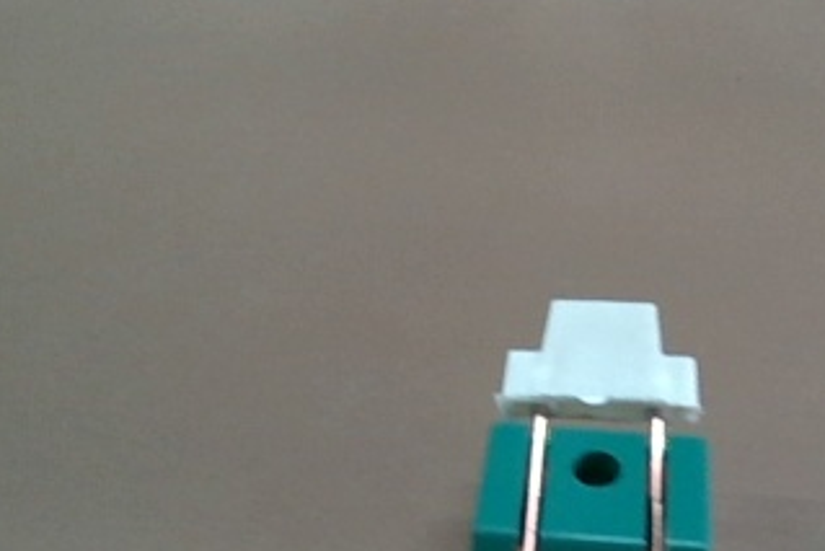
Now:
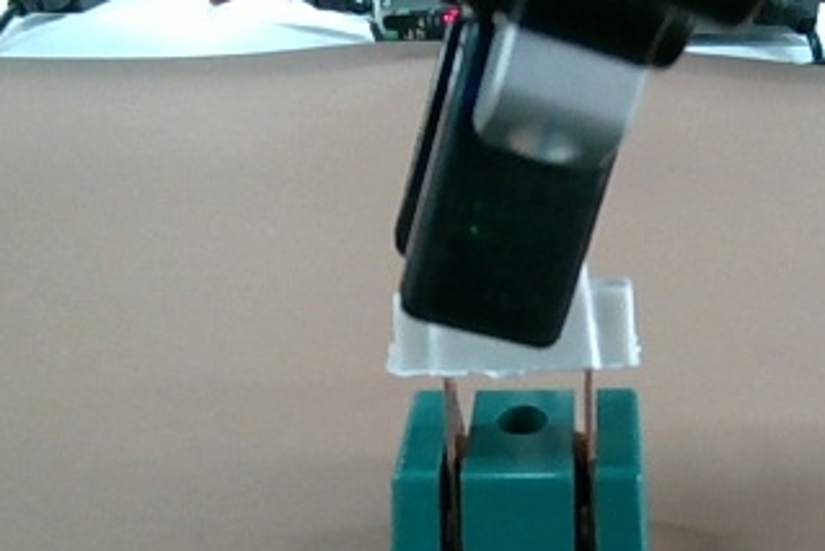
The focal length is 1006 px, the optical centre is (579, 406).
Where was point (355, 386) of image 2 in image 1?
[416, 340]
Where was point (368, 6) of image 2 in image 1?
out of view
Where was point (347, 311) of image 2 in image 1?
[406, 247]
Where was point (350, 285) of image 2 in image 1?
[407, 214]
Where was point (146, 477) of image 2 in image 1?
[218, 437]
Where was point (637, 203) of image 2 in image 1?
[700, 121]
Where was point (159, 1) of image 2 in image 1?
out of view
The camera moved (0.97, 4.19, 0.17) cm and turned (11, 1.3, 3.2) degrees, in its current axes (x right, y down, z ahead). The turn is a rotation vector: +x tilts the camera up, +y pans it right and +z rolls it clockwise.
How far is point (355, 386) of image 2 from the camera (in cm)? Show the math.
In image 1: (416, 340)
Lens distortion: small
Without the rotation = (416, 340) rotated by (-11, -1.3, -3.2) degrees = (393, 544)
Parallax in y = 544 - 386 = 158 px
Pixels from centre = 544 - 406 = 138 px
Depth = (focal length × move down - pixels from centre × move ahead) / parallax = (1006 × 4.19 - 138 × 0.17) / 158 = (4215.14 - 23.46) / 158 = 4191.68 / 158 = 26.5 cm
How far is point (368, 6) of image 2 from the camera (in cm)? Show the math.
In image 1: out of view, so can't triangulate
Estimated depth ≈ 60.6 cm
